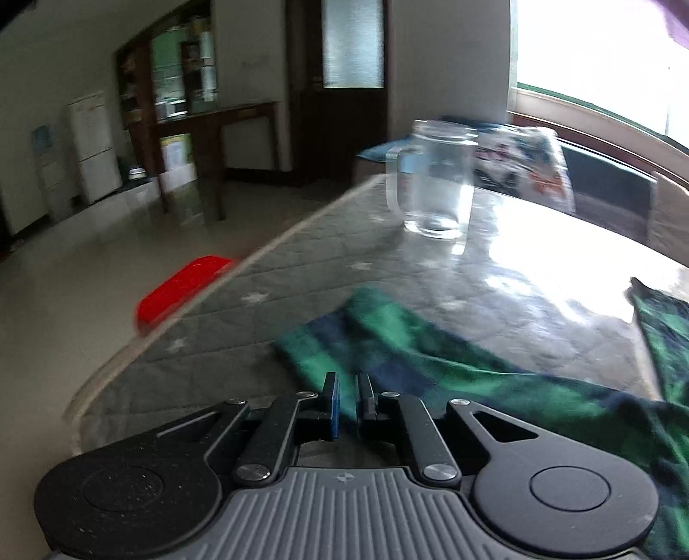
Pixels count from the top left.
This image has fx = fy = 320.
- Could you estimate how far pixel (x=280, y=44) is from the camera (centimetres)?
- 187 centimeters
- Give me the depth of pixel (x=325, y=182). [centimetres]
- 268 centimeters
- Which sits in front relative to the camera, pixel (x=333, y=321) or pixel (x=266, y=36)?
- Pixel (x=333, y=321)
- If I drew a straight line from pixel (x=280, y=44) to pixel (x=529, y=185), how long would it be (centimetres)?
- 211 centimeters
